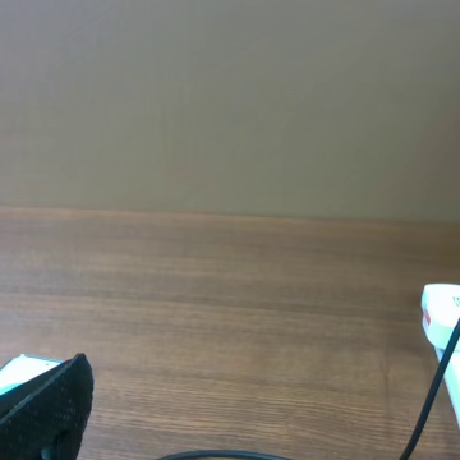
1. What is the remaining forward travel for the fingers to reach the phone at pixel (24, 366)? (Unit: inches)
7.5 in
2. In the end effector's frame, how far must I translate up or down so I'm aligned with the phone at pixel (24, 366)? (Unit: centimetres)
down: 17.5 cm
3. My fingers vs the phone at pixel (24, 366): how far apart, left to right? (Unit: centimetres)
left: 22.4 cm
